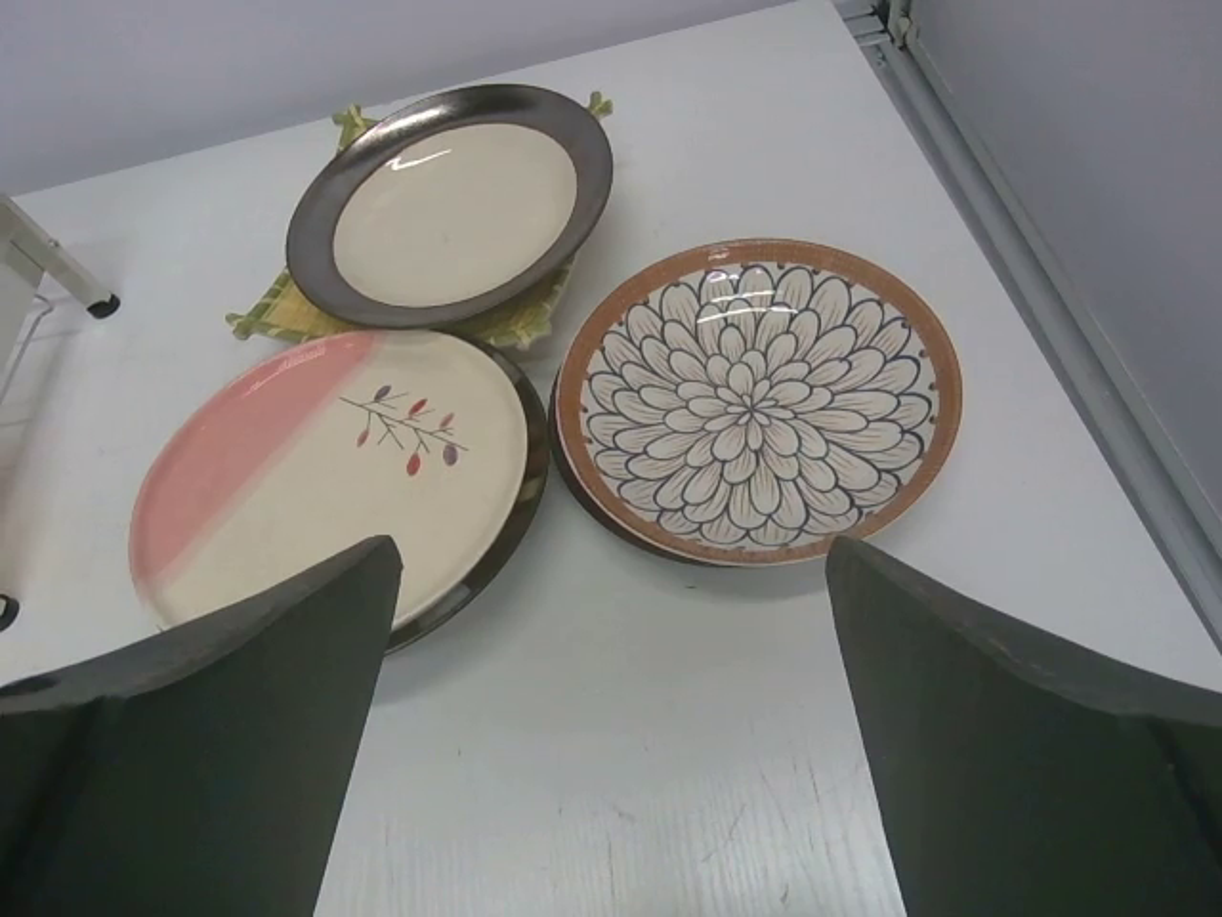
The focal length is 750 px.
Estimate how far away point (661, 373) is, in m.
0.42
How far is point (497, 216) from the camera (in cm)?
49.5
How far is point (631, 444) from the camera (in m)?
0.40
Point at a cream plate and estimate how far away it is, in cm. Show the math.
Position in the image: (757, 396)
Edges: (556, 403), (959, 403)
Size in the image = 959 − 556 = 403 px
Actual size ≈ 19.9 cm
Depth = focal length × actual size ÷ size in the image = 750 × 19.9 ÷ 403 = 37.0 cm
